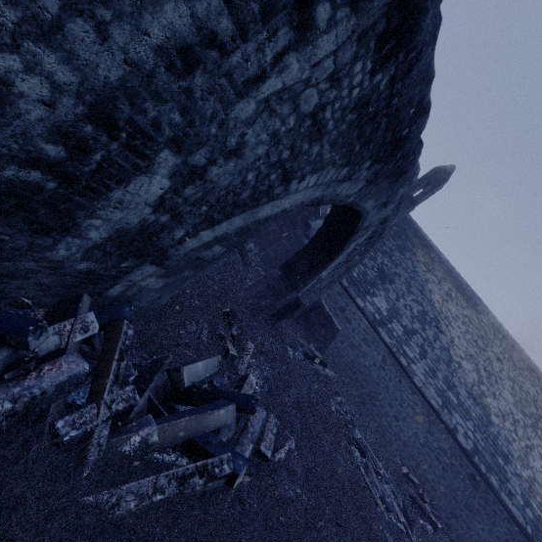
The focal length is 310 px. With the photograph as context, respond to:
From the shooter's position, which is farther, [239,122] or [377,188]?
[377,188]

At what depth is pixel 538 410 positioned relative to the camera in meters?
16.5

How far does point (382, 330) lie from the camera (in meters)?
14.2

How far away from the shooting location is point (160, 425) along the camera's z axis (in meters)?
2.91

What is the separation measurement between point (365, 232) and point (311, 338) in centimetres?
655

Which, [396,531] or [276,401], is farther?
[396,531]

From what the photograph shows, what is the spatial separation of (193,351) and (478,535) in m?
15.5

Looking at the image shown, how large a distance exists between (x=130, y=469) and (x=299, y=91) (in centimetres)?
322

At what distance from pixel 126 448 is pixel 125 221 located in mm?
1866

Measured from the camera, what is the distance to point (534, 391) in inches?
677

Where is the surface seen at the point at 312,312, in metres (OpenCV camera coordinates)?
(1.66, 1.62, 12.54)

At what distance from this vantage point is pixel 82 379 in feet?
8.06

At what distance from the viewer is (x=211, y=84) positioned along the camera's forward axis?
5.73 feet

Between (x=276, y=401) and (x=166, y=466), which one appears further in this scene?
(x=276, y=401)

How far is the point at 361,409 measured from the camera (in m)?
13.4

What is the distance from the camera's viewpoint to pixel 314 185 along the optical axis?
3645mm

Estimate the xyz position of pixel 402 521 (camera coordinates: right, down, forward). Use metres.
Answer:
(3.63, 6.89, 8.99)

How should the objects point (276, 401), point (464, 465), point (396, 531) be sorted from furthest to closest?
point (464, 465)
point (396, 531)
point (276, 401)

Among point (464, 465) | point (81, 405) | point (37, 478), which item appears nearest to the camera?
point (37, 478)

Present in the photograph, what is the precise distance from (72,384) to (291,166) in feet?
8.44

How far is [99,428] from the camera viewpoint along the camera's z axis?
247cm

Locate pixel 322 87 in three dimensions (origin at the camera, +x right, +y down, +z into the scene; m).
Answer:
(0.39, -1.41, 2.32)

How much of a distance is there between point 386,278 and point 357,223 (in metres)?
11.0
